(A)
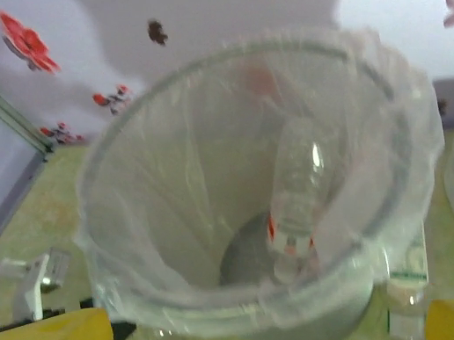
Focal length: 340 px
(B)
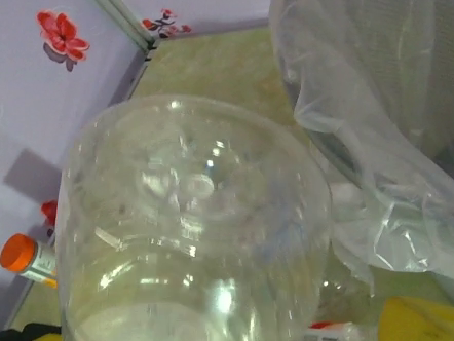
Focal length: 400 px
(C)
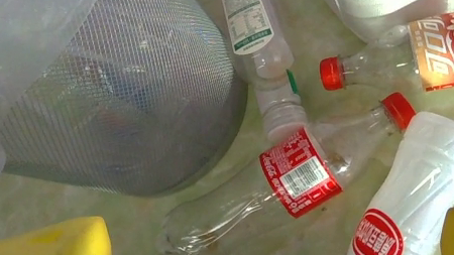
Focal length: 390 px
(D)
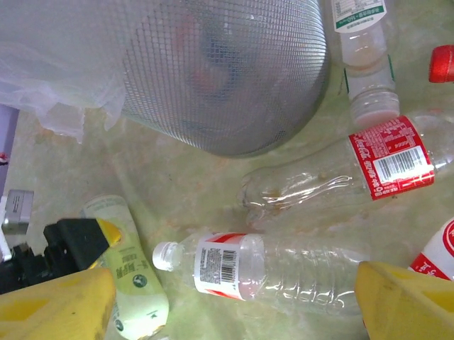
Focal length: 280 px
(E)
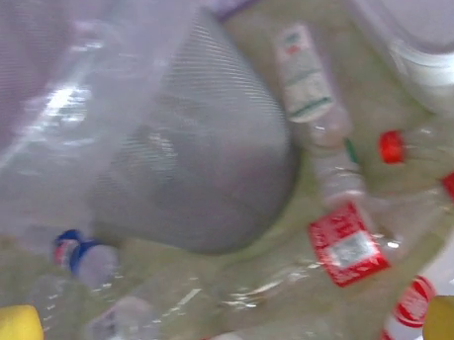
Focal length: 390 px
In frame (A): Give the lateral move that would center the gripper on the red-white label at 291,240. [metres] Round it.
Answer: right by 0.03
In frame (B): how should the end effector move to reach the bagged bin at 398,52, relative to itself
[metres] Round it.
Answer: right by 0.15, then up by 0.03, then forward by 0.21
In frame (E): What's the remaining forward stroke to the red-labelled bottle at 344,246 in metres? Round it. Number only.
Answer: 0.18
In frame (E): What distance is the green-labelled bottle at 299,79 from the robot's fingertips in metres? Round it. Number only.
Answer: 0.33
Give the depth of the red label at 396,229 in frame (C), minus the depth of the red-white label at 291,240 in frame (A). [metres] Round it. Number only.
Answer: -0.13
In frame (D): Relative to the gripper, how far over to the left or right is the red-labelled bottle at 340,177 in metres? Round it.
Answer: right by 0.10
